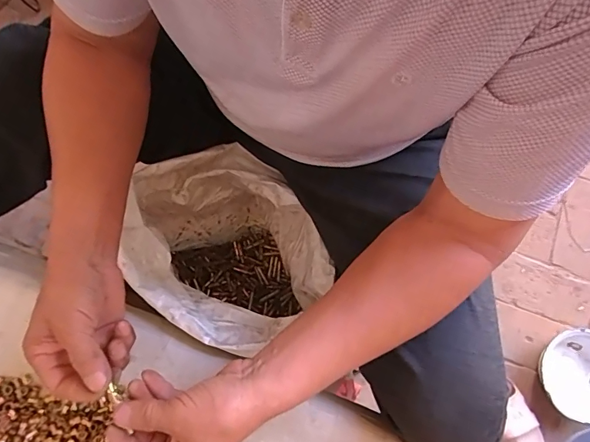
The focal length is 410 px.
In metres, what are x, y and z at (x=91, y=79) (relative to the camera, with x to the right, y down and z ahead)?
(-0.196, -0.136, 0.392)

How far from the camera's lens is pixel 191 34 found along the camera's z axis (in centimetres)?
34.2

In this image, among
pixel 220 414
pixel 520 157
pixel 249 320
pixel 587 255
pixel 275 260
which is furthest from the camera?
pixel 587 255

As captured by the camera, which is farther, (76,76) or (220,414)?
(76,76)

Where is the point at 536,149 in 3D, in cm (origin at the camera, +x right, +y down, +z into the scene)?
(15.3, -4.5, 25.6)

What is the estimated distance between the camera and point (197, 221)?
732mm

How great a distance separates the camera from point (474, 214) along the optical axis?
0.34 m

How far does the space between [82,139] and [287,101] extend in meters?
0.20

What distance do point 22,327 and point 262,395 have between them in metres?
0.32

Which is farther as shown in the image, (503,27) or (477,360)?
(477,360)

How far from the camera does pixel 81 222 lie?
385mm

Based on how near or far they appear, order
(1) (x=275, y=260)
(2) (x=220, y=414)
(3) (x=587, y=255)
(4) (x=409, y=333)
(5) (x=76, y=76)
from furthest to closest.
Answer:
(3) (x=587, y=255)
(1) (x=275, y=260)
(5) (x=76, y=76)
(4) (x=409, y=333)
(2) (x=220, y=414)

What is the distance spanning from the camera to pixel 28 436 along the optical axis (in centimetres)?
42.8

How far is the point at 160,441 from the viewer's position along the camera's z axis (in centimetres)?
36.2

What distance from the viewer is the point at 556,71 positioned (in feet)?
0.71

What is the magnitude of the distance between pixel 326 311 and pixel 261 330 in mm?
145

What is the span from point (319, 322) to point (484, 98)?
0.22 m

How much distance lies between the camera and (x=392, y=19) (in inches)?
9.58

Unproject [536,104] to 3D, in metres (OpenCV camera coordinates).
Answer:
(0.139, -0.067, 0.234)

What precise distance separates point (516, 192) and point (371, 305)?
14.2 cm

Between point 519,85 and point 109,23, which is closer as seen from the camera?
point 519,85

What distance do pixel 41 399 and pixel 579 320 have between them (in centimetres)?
98.6

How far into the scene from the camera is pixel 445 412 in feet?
1.18
